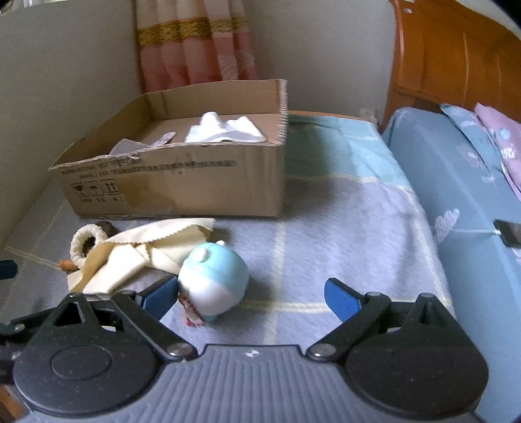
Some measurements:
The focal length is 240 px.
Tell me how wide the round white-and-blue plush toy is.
4 centimetres
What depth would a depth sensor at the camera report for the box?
20 centimetres
